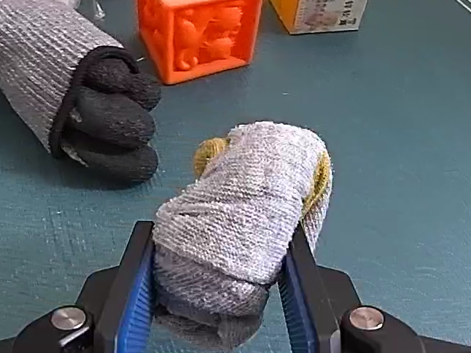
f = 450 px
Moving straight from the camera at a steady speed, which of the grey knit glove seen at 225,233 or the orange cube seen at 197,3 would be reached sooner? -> the grey knit glove
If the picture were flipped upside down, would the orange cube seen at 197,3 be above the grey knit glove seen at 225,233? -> no
